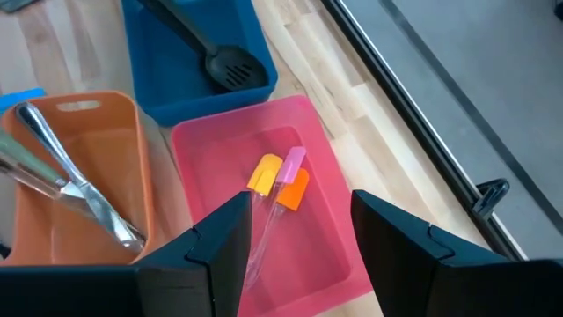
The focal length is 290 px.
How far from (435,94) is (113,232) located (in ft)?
5.629

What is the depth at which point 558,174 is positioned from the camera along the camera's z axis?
1524 mm

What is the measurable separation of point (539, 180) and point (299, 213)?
5.692 ft

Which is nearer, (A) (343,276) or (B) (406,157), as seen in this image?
(A) (343,276)

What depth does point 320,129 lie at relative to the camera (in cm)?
37.3

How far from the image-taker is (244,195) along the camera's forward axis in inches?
3.93

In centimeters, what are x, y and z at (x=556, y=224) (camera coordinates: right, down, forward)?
(137.3, 34.0, 140.9)

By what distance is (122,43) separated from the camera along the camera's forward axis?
0.456 meters

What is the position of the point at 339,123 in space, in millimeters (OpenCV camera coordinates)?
(94, -51, 457)

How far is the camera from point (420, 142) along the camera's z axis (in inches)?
18.11

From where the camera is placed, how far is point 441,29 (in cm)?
182.2

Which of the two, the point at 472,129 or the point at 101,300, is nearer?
the point at 101,300

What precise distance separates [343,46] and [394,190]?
270 mm

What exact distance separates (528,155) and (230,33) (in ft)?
5.898

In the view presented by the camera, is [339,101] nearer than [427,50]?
Yes

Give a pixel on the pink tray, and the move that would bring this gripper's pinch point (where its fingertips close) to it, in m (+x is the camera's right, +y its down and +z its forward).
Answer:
(203,158), offset (-0.118, -0.014, 0.295)

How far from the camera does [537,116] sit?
1.657 m

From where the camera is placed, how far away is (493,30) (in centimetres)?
188.4
